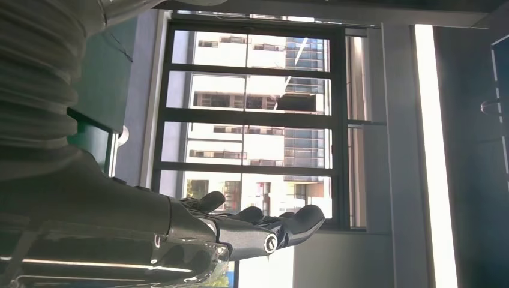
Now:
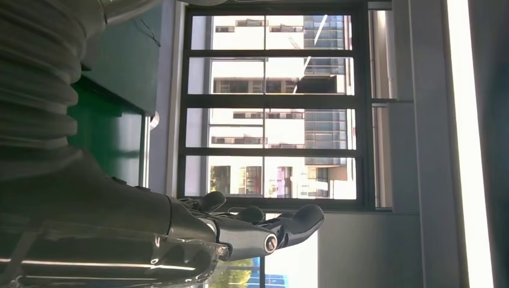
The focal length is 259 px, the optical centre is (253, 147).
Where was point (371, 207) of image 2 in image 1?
[346, 226]
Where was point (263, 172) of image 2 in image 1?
[241, 187]
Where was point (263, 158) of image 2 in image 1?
[242, 173]
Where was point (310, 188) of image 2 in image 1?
[288, 204]
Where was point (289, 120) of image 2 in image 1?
[269, 136]
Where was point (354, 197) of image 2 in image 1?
[330, 216]
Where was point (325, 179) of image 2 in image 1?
[302, 195]
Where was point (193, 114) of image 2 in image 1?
[171, 127]
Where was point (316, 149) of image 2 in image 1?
[294, 166]
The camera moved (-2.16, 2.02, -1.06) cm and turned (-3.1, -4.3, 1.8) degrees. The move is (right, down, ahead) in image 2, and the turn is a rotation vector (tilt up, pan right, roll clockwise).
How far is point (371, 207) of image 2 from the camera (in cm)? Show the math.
Match in image 1: (346, 226)
Lens distortion: small
With the camera's turn undone = (346, 226) rotated by (3.1, 4.3, -1.8) degrees = (369, 210)
Shift in y = 210 - 207 = 3 px, too small to triangulate
Estimated depth: about 253.2 cm
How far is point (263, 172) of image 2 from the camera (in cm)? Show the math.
Match in image 1: (241, 187)
Lens distortion: small
With the camera's turn undone = (241, 187) rotated by (3.1, 4.3, -1.8) degrees = (261, 173)
Shift in x = 261 - 263 = -2 px, too small to triangulate
Estimated depth: about 277.8 cm
